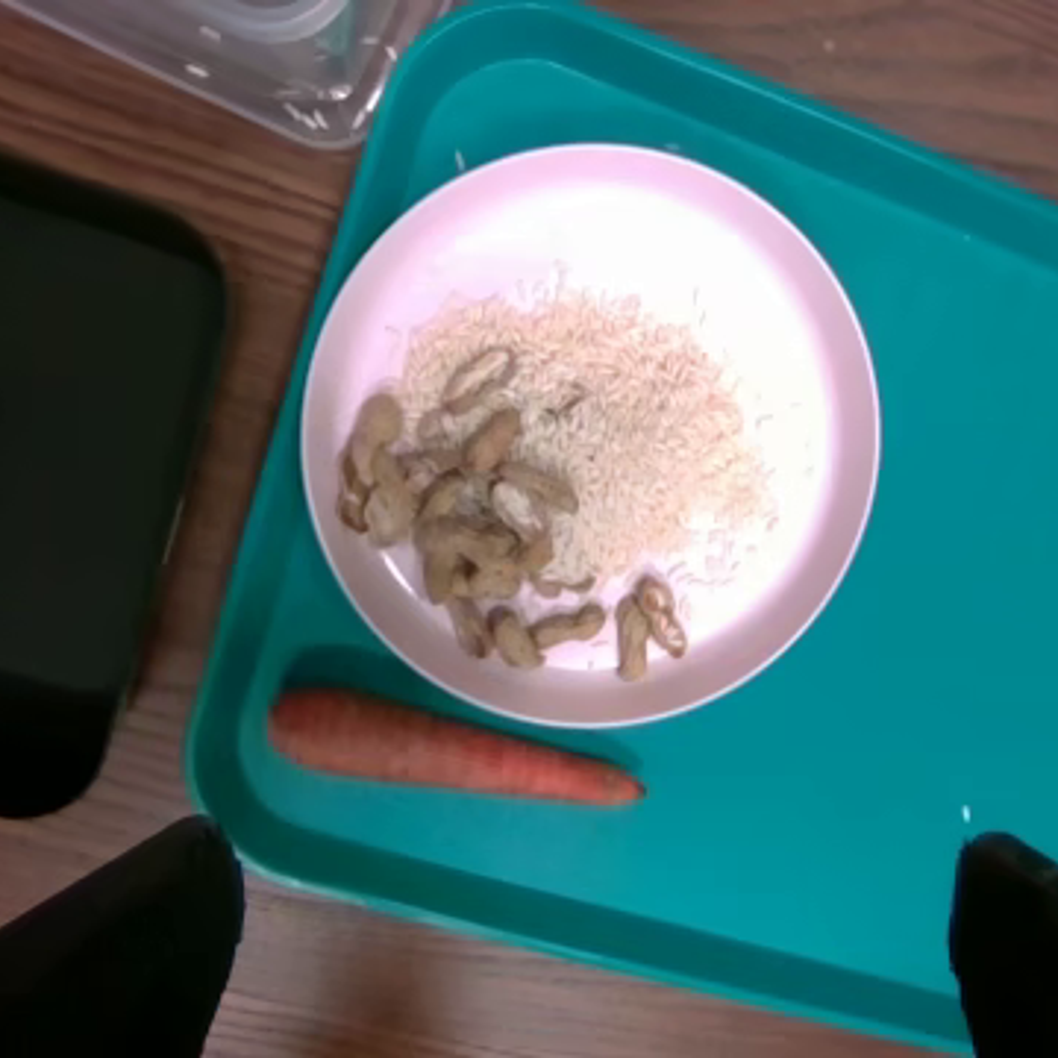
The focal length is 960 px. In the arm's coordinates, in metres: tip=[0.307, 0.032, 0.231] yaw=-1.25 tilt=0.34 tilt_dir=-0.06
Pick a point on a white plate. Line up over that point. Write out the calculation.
White plate: at (618, 221)
Going straight down, the gripper lands at: (507, 546)
Error right in the picture ≈ 0.037 m
Error up in the picture ≈ 0.104 m
Picture right, in the arm's axes = (cos(yaw), sin(yaw)) = (cos(-1.25), sin(-1.25)) = (0.315, -0.949)
Picture up, in the arm's axes = (-sin(yaw), cos(yaw)) = (0.949, 0.315)
Move = error right · picture right + error up · picture up = 0.037 · (0.315, -0.949) + 0.104 · (0.949, 0.315) = (0.110, -0.002) m
Target = tip + move = (0.307, 0.032) + (0.110, -0.002) = (0.417, 0.030) m
Distance to move = √(0.110² + (-0.002)²) = 0.110 m
Already lined up (within 0.02 m)? 0.110 ≥ 0.02, so no
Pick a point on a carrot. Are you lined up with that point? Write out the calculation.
Carrot: at (345, 733)
Going straight down, the gripper lands at: (507, 546)
Error right in the picture ≈ -0.051 m
Error up in the picture ≈ -0.060 m
Picture right, in the arm's axes = (cos(yaw), sin(yaw)) = (cos(-1.25), sin(-1.25)) = (0.315, -0.949)
Picture up, in the arm's axes = (-sin(yaw), cos(yaw)) = (0.949, 0.315)
Move = error right · picture right + error up · picture up = -0.051 · (0.315, -0.949) + (-0.060) · (0.949, 0.315) = (-0.073, 0.029) m
Target = tip + move = (0.307, 0.032) + (-0.073, 0.029) = (0.234, 0.061) m
Distance to move = √((-0.073)² + 0.029²) = 0.079 m
Lined up (within 0.02 m)? 0.079 ≥ 0.02, so no
